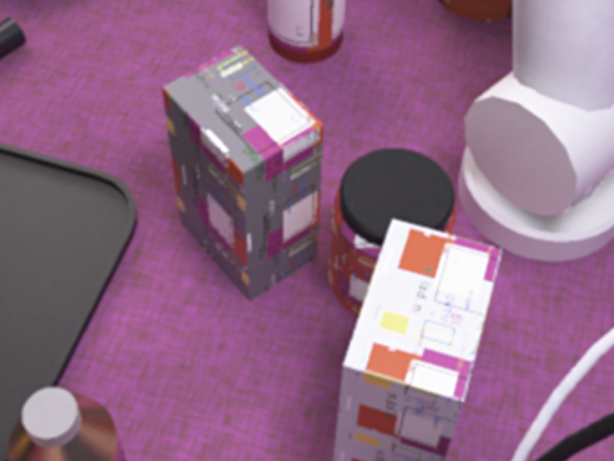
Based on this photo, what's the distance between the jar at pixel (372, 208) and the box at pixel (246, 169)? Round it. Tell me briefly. Just about 9 cm.
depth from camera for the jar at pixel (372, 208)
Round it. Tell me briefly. The camera is 68 cm from the jar at pixel (372, 208).
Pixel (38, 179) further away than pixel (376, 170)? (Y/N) Y.
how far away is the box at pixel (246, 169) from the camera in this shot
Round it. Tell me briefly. That's 64 cm.
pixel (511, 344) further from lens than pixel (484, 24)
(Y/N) N.
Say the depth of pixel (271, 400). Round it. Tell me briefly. Around 72 cm.
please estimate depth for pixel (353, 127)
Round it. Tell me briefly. Close to 86 cm.
